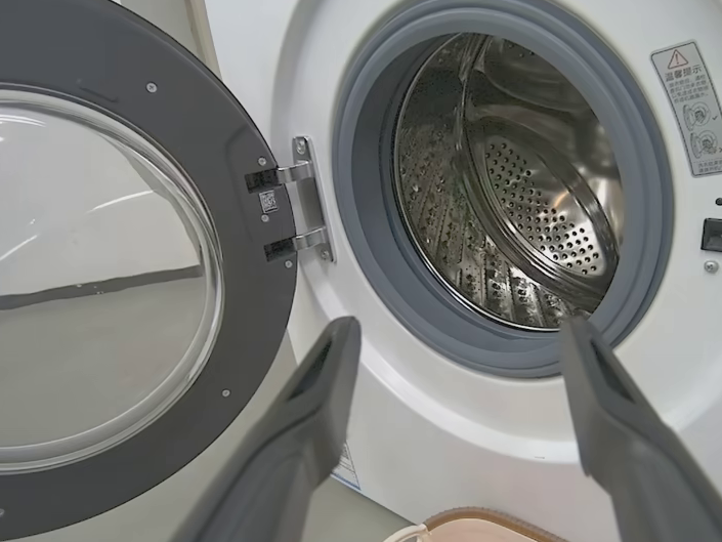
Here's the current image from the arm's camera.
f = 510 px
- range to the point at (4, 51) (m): 0.40
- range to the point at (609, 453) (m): 0.07
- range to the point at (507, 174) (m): 0.72
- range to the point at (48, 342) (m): 0.45
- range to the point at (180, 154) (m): 0.47
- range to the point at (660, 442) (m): 0.07
